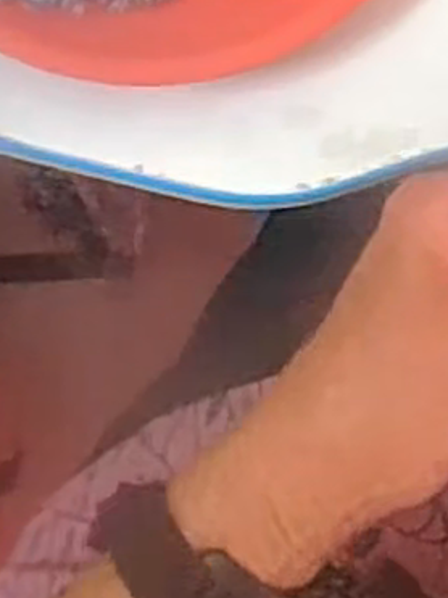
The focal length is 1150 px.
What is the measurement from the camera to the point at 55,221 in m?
1.003

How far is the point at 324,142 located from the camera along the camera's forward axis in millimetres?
386

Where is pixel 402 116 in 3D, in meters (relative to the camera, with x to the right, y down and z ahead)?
(0.060, -0.061, 0.383)

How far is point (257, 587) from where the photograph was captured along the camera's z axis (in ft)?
1.070

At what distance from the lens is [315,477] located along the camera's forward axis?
0.312 m

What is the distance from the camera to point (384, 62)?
0.382 meters

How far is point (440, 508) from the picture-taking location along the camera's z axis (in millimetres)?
476

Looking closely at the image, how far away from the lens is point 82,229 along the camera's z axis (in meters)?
0.997

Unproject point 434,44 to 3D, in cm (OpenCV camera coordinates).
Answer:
(7.2, -8.7, 38.3)

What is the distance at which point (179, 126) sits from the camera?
1.269ft

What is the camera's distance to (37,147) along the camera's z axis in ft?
1.276

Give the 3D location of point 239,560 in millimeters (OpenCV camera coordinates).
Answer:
(4, 70, 322)
